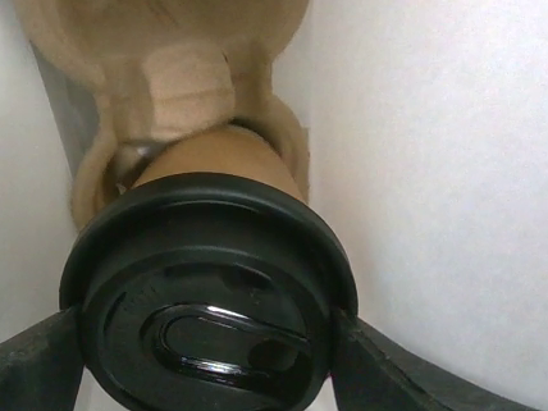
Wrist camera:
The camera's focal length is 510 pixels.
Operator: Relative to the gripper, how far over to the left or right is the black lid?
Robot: Roughly 0.1 cm right for the black lid.
